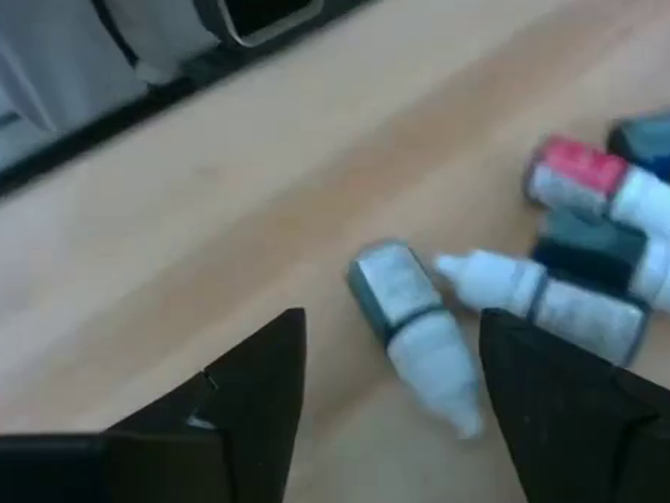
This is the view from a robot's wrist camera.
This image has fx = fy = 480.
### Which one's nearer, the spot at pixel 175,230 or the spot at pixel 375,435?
It looks like the spot at pixel 375,435 is nearer.

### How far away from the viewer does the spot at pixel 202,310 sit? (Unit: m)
Approximately 0.14 meters.

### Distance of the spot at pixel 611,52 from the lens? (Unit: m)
The camera is 0.17 meters from the spot at pixel 611,52.

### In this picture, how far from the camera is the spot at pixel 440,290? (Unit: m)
About 0.13 meters from the camera.

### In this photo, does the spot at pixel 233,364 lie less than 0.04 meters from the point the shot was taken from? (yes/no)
no

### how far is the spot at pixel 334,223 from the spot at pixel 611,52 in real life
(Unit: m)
0.13 meters or so.

